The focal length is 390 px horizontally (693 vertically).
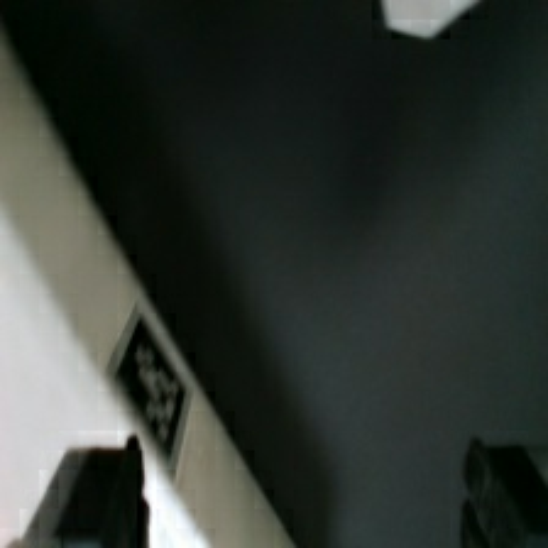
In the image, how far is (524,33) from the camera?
0.365 feet

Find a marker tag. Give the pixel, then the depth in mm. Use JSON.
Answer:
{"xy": [155, 382], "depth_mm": 116}

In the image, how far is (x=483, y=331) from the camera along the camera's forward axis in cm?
13.0

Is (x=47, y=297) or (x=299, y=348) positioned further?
(x=299, y=348)

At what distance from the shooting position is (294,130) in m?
0.116

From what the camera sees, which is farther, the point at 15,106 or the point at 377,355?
the point at 377,355

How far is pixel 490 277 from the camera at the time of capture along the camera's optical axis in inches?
4.97

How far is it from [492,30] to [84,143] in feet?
0.396

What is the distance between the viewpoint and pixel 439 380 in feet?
0.439

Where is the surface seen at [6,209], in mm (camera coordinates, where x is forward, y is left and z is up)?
(93, 65, 8)

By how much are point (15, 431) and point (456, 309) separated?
5.92 inches

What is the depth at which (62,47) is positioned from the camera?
0.110 metres

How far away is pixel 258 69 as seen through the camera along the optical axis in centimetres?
11.2

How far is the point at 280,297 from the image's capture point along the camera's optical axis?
0.127 meters

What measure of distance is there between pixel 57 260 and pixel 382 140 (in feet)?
0.305

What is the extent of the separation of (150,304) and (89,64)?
0.144 feet

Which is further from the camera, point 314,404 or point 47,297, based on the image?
point 314,404

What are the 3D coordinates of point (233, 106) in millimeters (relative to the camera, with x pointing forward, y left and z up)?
(114, 13, 27)
